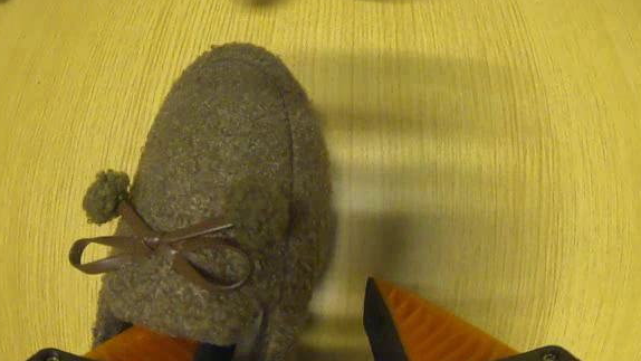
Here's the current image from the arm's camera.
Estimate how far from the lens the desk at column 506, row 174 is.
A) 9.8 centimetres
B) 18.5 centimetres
B)
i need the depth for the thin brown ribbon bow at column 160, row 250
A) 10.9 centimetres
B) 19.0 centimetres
A)
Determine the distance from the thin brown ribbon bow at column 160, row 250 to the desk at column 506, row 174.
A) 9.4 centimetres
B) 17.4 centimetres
B)
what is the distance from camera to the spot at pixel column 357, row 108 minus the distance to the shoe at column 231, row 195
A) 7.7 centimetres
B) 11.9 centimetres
A)
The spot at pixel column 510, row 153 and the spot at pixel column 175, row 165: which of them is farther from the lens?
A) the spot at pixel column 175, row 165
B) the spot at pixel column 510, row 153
B)
